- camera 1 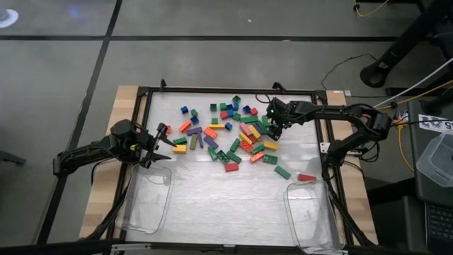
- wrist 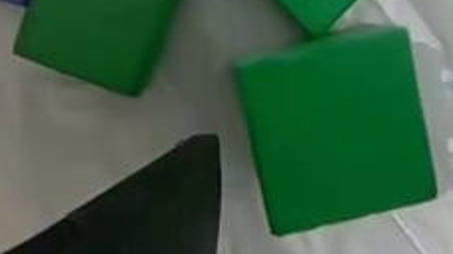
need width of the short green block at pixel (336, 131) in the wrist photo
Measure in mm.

Approximately 33 millimetres.

